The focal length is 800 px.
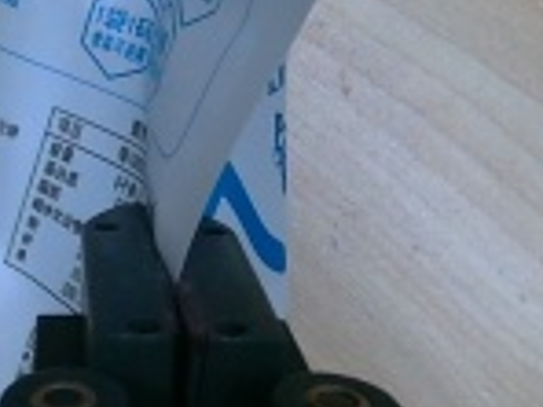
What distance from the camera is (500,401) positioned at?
0.233 m

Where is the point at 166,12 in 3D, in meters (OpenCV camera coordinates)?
(-0.015, -0.026, 0.110)

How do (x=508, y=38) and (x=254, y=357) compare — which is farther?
(x=508, y=38)

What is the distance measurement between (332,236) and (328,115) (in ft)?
0.107

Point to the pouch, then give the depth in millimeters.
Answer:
[115,64], 120 millimeters

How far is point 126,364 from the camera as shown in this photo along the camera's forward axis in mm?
79

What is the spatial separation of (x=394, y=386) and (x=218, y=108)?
14.8 centimetres

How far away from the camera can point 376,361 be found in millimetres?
224

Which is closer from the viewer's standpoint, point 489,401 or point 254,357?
point 254,357

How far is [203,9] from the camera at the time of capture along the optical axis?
0.322ft

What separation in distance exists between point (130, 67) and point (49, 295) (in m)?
0.043

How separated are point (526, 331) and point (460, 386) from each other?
24mm

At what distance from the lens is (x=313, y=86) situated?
22.6 centimetres

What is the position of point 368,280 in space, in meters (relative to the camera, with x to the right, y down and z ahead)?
(0.025, 0.021, 0.225)

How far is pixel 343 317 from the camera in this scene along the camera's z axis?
0.222 metres

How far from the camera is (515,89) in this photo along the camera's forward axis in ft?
0.793

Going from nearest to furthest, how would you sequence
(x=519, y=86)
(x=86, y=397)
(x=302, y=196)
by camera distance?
(x=86, y=397)
(x=302, y=196)
(x=519, y=86)

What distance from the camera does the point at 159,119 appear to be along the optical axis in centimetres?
10.7
